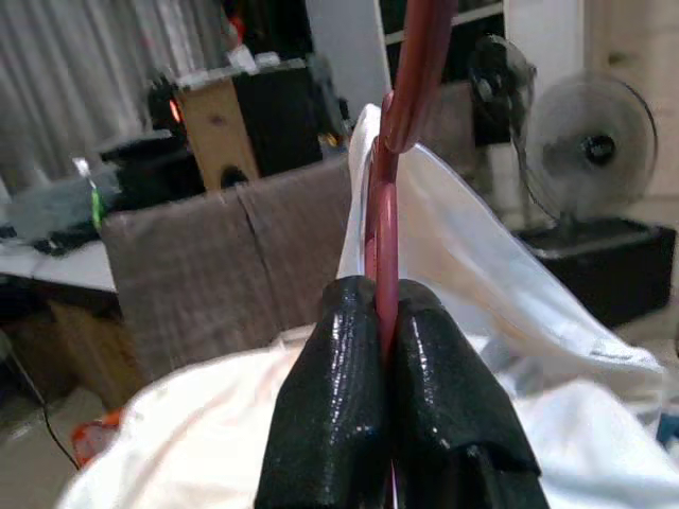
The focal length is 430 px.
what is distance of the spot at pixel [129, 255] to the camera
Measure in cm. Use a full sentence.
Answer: In this image, the depth of the spot at pixel [129, 255] is roughly 52.9 cm.
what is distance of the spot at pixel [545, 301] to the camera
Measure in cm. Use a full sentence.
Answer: In this image, the depth of the spot at pixel [545, 301] is roughly 23.7 cm.
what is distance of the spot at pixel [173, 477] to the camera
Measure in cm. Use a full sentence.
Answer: In this image, the depth of the spot at pixel [173, 477] is roughly 23.6 cm.
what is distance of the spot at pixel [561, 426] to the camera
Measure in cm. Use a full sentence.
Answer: In this image, the depth of the spot at pixel [561, 426] is roughly 22.1 cm.
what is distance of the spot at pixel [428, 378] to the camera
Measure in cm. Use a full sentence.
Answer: In this image, the depth of the spot at pixel [428, 378] is roughly 6.3 cm.
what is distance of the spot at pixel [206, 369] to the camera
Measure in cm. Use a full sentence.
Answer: In this image, the depth of the spot at pixel [206, 369] is roughly 30.6 cm.
